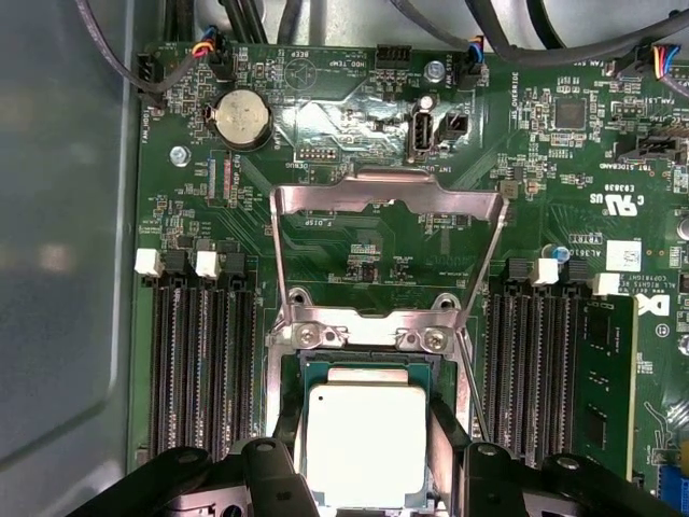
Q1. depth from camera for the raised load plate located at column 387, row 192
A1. The depth is 15.8 centimetres.

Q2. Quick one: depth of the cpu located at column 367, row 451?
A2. Roughly 15.1 centimetres from the viewpoint.

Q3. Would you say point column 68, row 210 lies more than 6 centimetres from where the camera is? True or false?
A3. true

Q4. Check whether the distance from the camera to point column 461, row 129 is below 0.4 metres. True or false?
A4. true

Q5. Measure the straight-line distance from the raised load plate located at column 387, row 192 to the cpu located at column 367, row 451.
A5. I'd say 9.4 centimetres.

